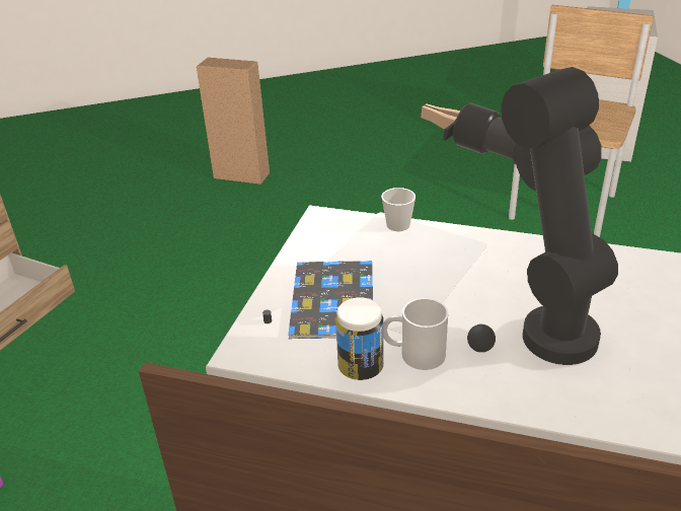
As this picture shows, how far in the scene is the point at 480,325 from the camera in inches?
51.11

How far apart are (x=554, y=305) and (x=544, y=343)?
8.8 cm

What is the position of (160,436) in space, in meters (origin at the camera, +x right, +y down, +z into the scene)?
(-0.292, 0.294, 1.191)

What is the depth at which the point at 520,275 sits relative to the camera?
1.499 m

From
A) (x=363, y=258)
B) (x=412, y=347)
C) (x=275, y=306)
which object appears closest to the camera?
(x=412, y=347)

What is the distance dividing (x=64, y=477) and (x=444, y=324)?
1508mm

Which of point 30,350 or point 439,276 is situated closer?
point 439,276

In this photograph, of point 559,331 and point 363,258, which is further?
point 363,258

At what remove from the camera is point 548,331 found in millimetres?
1288

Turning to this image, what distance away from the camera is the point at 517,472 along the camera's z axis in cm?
99.4

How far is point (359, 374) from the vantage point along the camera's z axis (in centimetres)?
125.5

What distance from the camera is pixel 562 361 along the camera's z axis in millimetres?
1271

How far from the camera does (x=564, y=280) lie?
1181 millimetres

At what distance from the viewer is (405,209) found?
63.32 inches

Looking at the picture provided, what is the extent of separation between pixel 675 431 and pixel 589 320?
0.819 ft

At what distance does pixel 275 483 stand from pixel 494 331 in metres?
0.490

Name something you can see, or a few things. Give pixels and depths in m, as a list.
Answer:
- ball (481, 338): 1.283 m
- book (325, 295): 1.453 m
- jar (360, 339): 1.208 m
- mug (421, 339): 1.244 m

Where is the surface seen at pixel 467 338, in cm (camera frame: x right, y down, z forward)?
(22.9, 14.9, 130.6)
